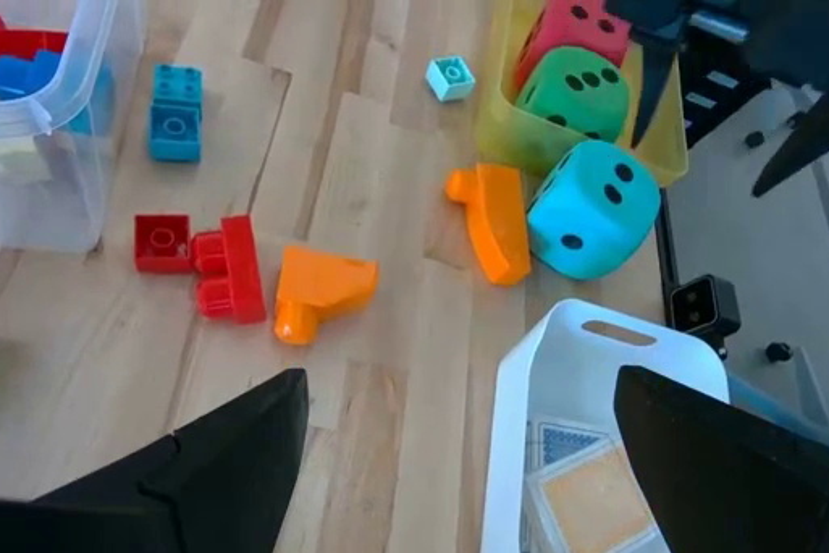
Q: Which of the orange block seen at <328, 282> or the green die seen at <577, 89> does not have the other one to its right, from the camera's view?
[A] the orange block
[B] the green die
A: B
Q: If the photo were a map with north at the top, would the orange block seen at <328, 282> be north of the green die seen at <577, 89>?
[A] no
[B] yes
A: A
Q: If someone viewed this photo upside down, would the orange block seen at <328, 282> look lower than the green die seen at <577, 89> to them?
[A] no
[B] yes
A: A
